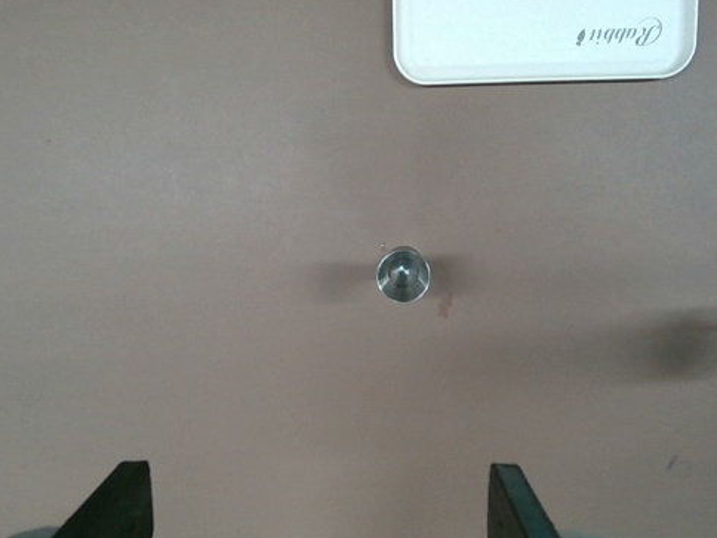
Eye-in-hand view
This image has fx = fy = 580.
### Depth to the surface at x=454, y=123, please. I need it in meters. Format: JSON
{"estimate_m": 0.611}

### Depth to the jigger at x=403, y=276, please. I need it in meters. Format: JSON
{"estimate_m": 0.516}

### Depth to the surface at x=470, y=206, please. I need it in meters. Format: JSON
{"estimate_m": 0.620}

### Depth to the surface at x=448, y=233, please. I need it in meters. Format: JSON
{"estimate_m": 0.624}

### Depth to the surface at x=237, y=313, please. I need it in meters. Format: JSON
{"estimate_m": 0.641}

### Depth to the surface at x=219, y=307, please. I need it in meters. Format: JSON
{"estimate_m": 0.641}

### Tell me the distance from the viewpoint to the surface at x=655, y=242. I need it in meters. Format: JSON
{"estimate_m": 0.617}

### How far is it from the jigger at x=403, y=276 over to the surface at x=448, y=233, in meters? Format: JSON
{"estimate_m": 0.129}

